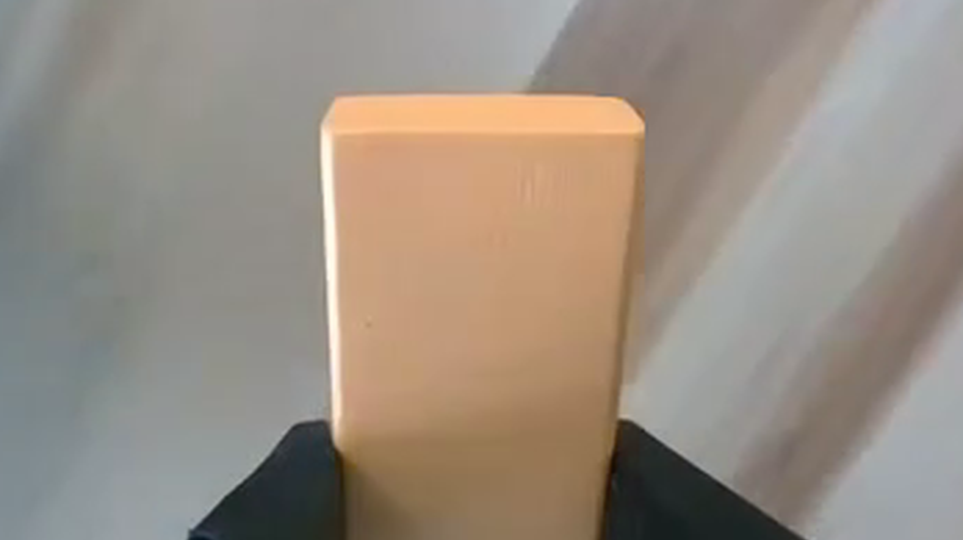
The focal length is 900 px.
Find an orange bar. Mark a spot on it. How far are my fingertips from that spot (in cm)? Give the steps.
Where the fingertips would meet: pixel (468, 472), depth ≈ 11.0 cm
Orange bar: pixel (482, 336), depth ≈ 8.9 cm
Ahead = object depth − fingertip depth = 8.9 − 11.0 = -2.1 cm
Right of the fingertips ≈ 0.0 cm
Down from the fingertips ≈ -1.7 cm
Total distance = √(ahead² + right² + down²) = √((-2.1)² + 0.0² + (-1.7)²) = 2.7 cm
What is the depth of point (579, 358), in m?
0.090
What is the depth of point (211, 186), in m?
0.154
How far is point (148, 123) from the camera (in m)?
0.152
